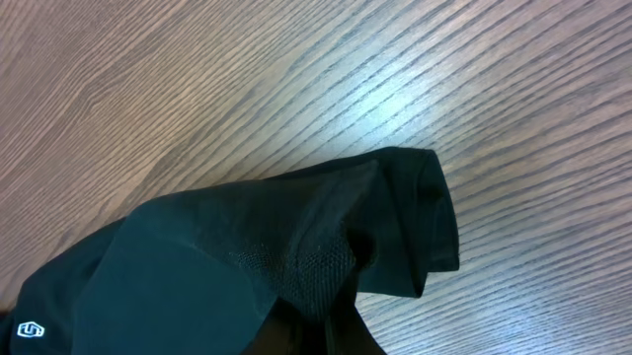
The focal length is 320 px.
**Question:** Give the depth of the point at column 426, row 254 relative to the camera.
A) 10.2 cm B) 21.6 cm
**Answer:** B

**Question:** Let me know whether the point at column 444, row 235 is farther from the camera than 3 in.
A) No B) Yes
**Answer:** B

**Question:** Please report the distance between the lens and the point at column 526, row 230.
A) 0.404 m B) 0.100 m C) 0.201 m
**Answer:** C

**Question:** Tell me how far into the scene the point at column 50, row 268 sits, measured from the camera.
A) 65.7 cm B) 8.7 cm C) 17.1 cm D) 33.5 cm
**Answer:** D

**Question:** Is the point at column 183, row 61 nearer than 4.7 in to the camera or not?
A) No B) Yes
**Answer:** A

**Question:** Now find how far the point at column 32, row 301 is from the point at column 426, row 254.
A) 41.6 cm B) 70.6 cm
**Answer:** A

